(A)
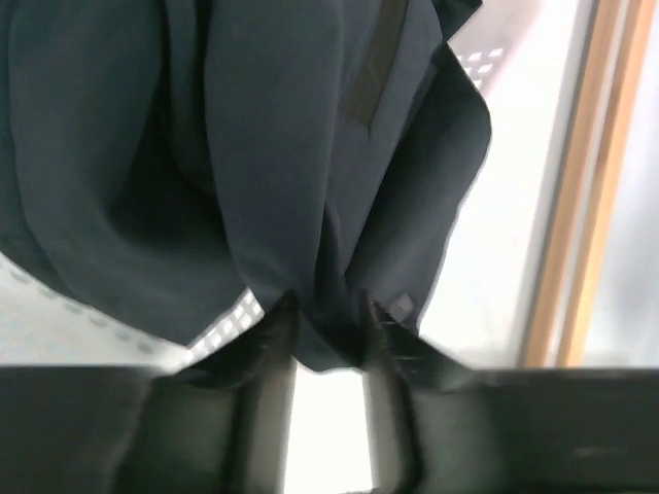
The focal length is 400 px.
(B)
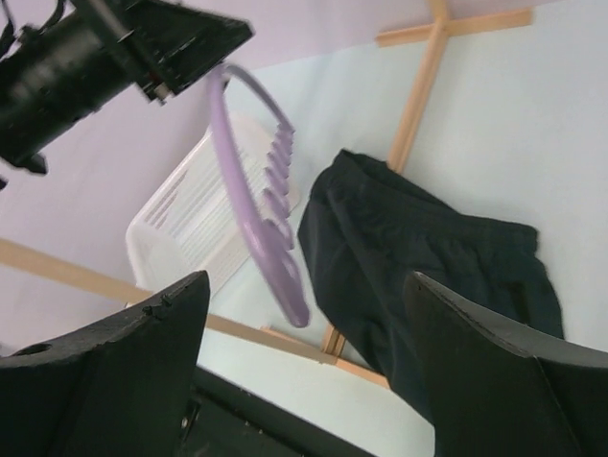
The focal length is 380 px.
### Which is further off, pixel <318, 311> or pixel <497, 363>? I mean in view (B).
Pixel <318, 311>.

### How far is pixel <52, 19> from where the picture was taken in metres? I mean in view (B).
About 0.247 m.

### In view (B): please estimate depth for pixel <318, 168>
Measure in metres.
About 0.701 m.

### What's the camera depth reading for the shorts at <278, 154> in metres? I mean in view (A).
About 0.123 m.

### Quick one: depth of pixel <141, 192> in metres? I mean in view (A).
About 0.144 m.

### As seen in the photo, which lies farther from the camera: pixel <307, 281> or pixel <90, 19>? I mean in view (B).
Pixel <307, 281>.

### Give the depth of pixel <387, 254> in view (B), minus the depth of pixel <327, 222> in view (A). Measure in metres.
0.360 m.

